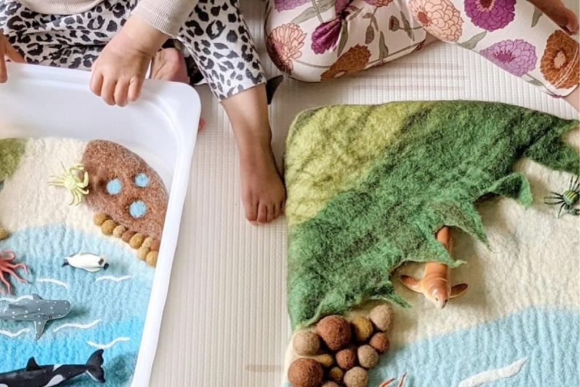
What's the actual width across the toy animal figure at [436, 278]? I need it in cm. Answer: 9.0 cm
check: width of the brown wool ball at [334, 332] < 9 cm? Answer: Yep
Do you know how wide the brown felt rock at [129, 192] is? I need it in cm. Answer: 10.7 cm
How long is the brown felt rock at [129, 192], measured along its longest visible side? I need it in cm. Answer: 17.4 cm
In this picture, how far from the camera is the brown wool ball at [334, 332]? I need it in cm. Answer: 140.3 cm
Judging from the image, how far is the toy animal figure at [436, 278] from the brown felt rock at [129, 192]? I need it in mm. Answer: 487 mm
